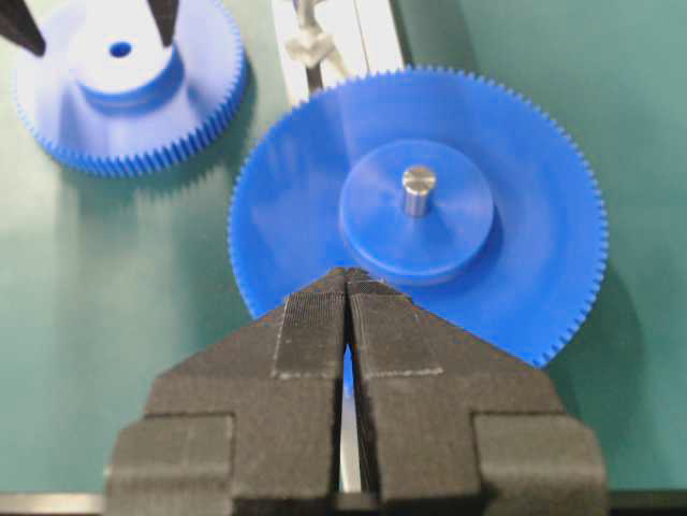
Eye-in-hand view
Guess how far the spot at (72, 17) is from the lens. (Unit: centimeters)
Approximately 37.5 centimeters.

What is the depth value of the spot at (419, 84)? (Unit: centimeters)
Roughly 29.7 centimeters.

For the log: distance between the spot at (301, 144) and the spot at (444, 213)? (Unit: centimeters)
Around 6.8 centimeters, point to point.

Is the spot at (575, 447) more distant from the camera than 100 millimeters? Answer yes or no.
No.

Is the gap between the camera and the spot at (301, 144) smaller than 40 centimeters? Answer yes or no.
Yes.

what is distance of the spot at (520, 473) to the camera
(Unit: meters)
It's about 0.076 meters away.

